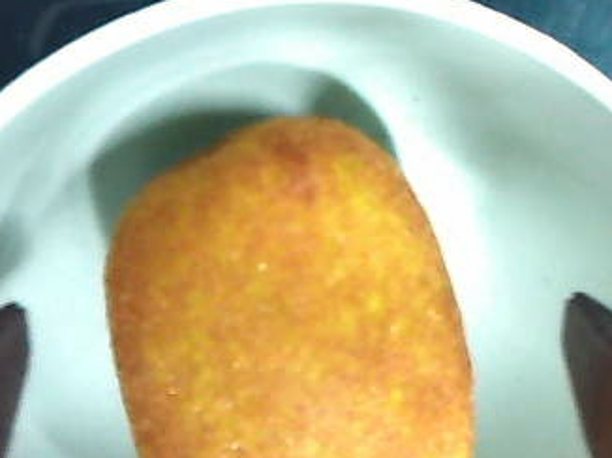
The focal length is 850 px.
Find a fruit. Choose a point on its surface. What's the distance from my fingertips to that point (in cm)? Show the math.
Where the fingertips would meet: at (306, 322), depth: about 12.3 cm
Fruit: at (290, 338), depth: about 12.0 cm
Forward = object depth - fingertip depth = 12.0 - 12.3 = -0.3 cm
Right of the fingertips: about -0.2 cm
Down from the fingertips: about 0.2 cm
Distance = sqrt(forward^2 + right^2 + down^2) = sqrt((-0.3)^2 + (-0.2)^2 + 0.2^2) = 0.4 cm
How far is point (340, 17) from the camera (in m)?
0.122
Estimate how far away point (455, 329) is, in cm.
13.3
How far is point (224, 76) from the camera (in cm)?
14.7
